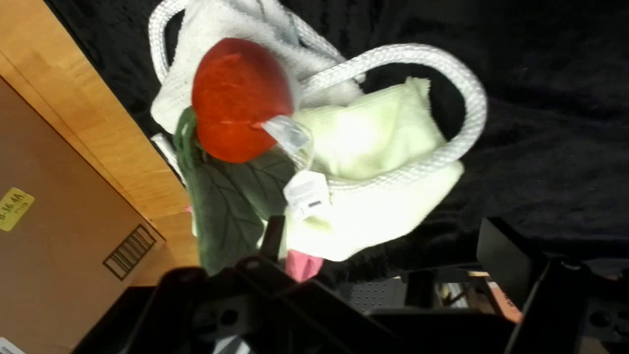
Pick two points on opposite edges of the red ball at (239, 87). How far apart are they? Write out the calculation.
Actual span ≈ 7.7 cm
Edge pixels: (232, 38), (251, 159)
Span in pixels = √((251 − 232)² + (159 − 38)²) = 122 px
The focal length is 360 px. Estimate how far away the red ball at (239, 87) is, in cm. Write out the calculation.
Depth = focal length × actual span ÷ span in pixels = 360 × 7.7 ÷ 122 = 22.7 cm
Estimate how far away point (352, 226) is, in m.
0.31
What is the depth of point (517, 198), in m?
0.32
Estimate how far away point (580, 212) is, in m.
0.31
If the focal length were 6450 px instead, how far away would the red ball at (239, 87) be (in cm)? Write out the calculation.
Depth = focal length × actual span ÷ span in pixels = 6450 × 7.7 ÷ 122 = 407.1 cm
